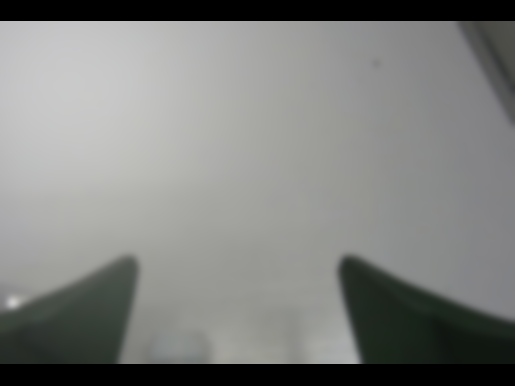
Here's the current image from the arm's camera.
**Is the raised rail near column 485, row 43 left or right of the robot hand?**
right

